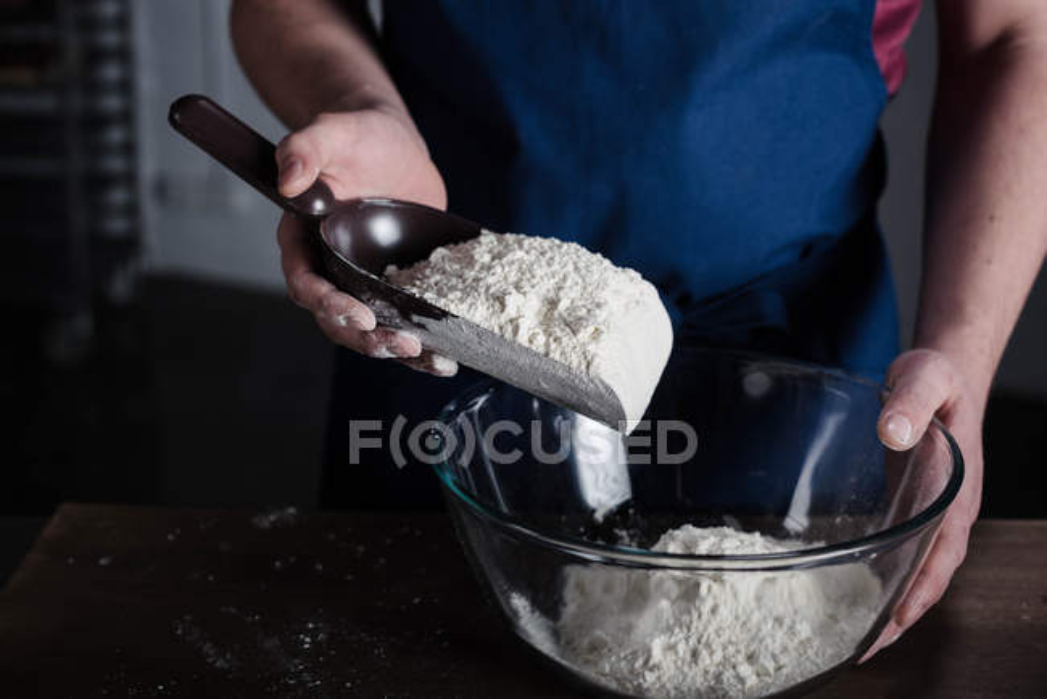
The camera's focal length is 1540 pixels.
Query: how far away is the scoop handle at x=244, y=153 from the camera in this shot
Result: I'd say 86.8 centimeters.
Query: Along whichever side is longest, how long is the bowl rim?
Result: Around 23.7 centimeters, longest side.
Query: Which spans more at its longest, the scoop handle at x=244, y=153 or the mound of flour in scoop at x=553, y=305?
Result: The mound of flour in scoop is bigger in reality.
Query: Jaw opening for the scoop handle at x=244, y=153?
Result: 2.6 centimeters or so.
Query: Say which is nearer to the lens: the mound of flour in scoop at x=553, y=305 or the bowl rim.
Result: The bowl rim is the nearer one.
